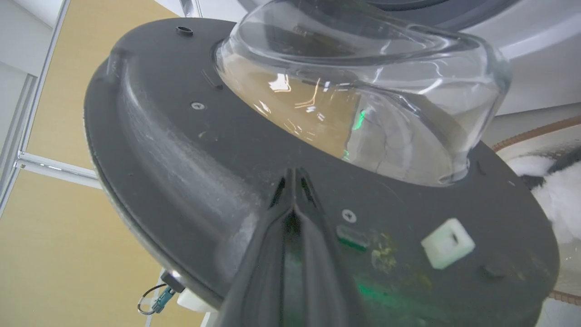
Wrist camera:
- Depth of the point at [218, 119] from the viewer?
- Around 15.1 cm
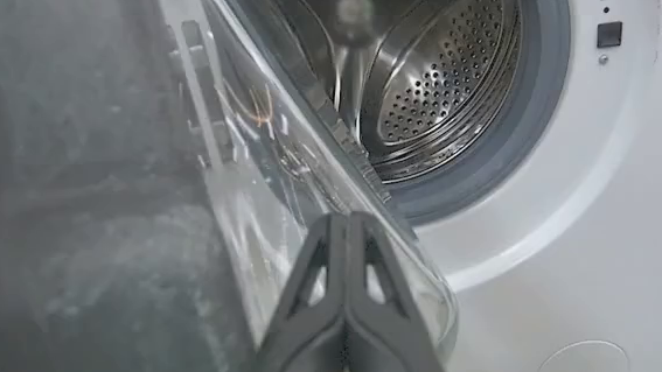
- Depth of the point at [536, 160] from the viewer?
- Around 55.2 cm
